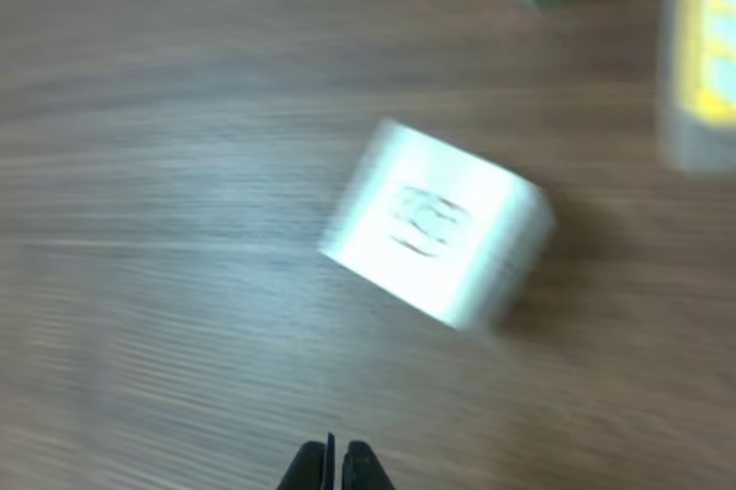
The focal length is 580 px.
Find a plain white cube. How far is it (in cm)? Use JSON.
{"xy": [439, 232], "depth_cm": 10.9}
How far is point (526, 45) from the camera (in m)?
0.137
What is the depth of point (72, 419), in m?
0.183
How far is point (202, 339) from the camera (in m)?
0.166
